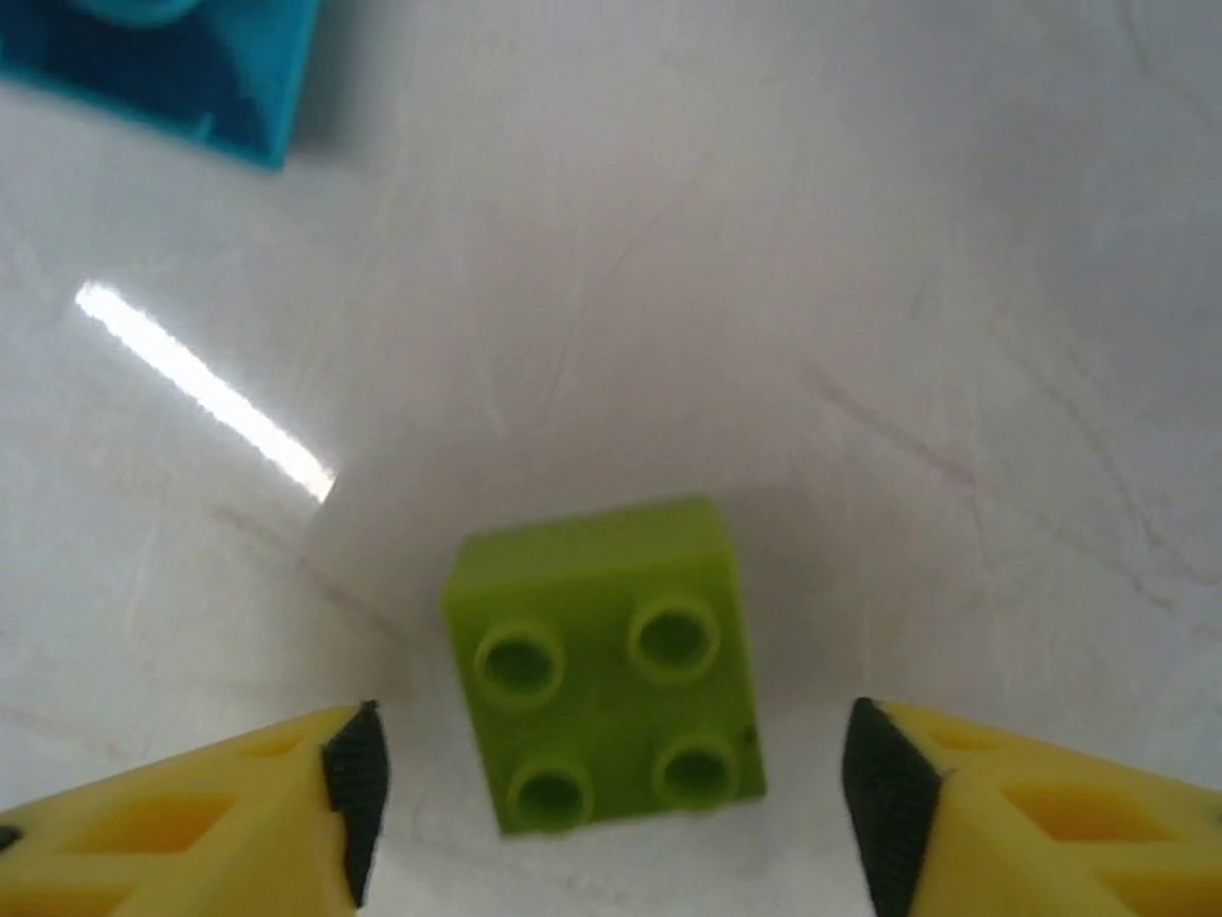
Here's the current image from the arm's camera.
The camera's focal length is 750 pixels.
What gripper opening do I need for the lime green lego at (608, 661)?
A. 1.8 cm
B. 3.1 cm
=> B
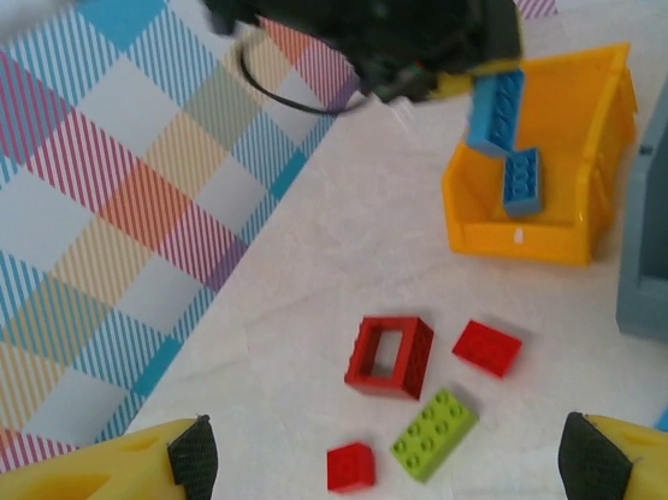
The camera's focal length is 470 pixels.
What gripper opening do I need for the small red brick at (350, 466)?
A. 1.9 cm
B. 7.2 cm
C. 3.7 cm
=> C
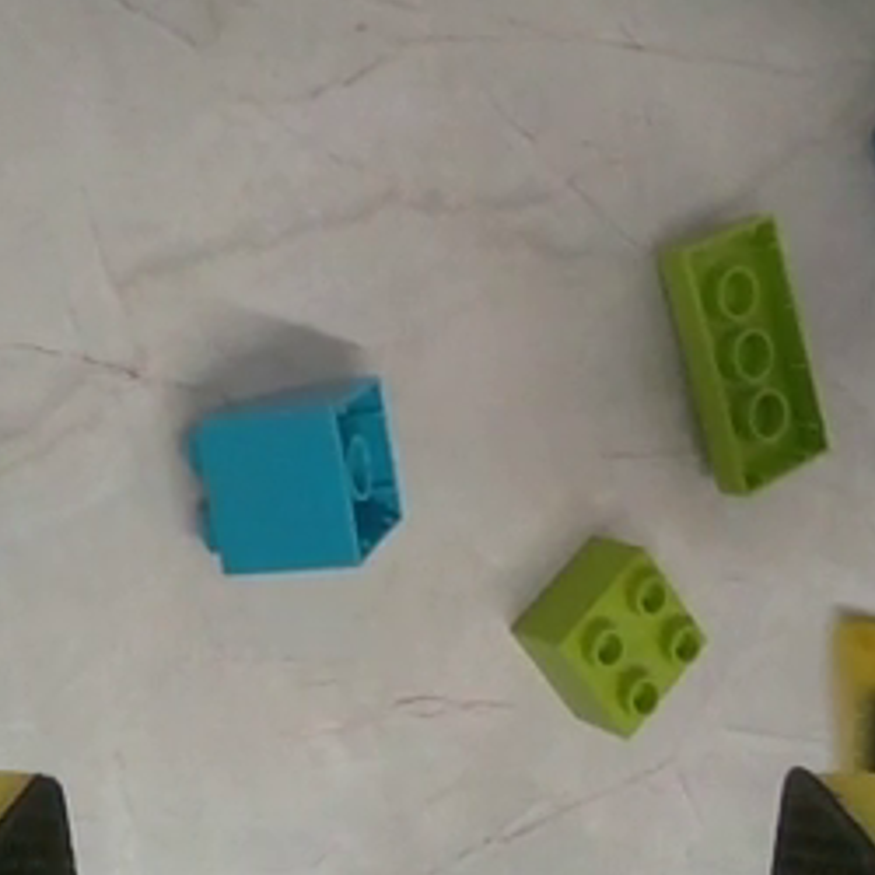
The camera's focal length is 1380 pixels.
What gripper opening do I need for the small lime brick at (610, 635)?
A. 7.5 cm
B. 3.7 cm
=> B
